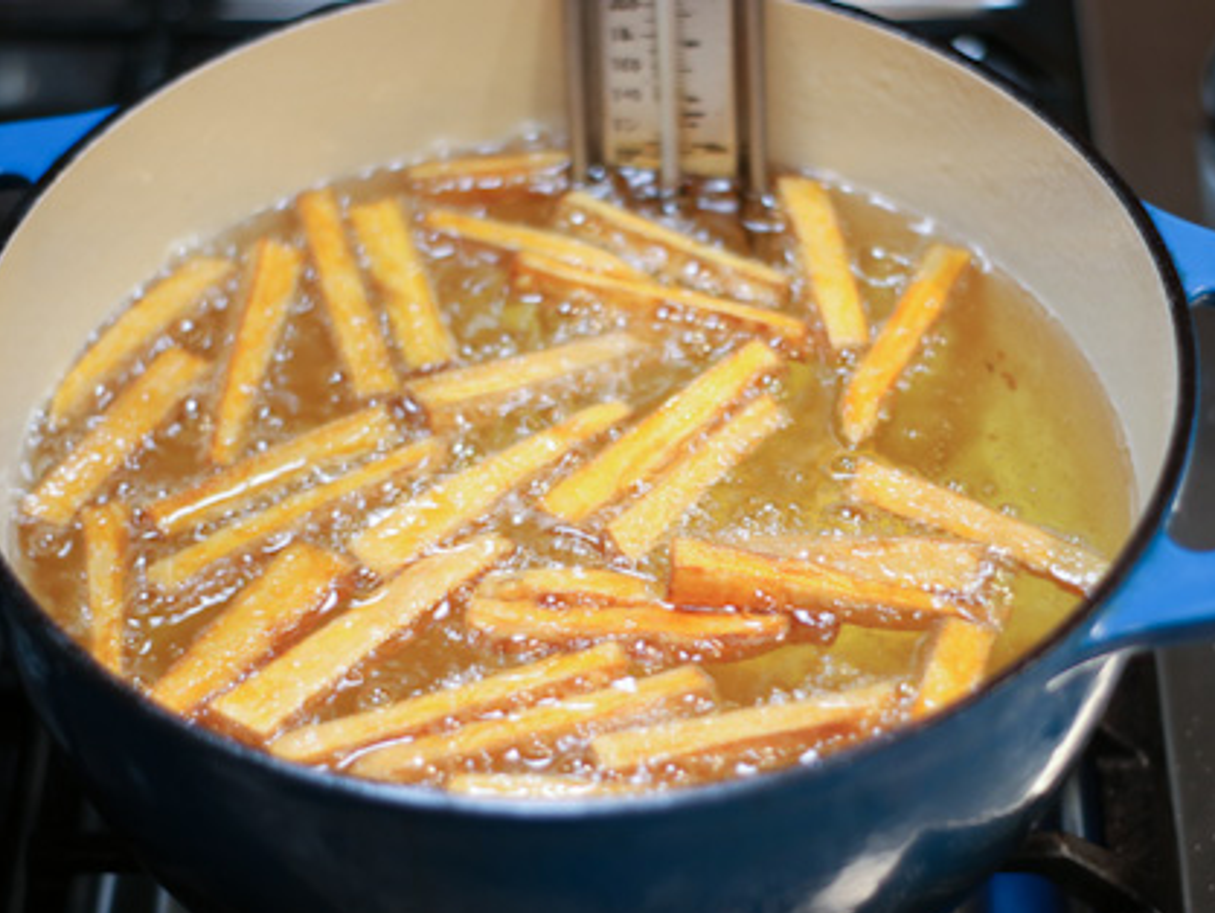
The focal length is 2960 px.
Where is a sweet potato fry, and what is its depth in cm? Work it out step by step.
Pixel: (545, 725)
Edge pixels: (353, 771), (713, 681)
Size in pixels = √((713 - 353)² + (771 - 681)²) = 371 px
Real size ≈ 8.0 cm
Depth = focal length × real size / size in pixels = 2960 × 8.0 / 371 = 63.8 cm
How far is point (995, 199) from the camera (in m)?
0.747
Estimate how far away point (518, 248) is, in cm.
76.0
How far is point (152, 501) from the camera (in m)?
0.691
